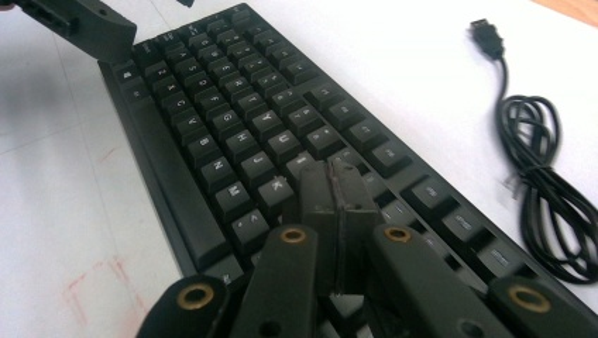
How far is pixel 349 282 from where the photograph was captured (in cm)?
8.1

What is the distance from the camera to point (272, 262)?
0.204 feet

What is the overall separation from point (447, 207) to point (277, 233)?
10.0 cm

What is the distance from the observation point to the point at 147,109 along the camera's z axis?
18.9 cm

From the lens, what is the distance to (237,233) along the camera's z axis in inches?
5.41

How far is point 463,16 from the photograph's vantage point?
269mm

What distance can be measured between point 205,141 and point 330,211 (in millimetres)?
111

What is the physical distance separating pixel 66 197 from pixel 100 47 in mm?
99

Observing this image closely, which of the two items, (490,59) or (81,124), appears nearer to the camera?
(81,124)

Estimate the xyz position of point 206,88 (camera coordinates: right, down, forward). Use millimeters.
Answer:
(-58, -51, 194)

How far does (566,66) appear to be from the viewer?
228mm

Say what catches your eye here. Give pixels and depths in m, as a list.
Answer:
- USB plug [488, 34]: 0.241 m

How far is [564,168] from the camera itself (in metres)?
0.177

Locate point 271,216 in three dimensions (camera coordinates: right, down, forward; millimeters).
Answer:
(-13, 22, 144)

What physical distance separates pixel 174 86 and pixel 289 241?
0.166 meters

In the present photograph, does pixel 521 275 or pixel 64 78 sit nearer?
pixel 521 275

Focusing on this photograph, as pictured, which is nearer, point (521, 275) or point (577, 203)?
point (521, 275)

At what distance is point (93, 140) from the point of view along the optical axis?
0.199 metres
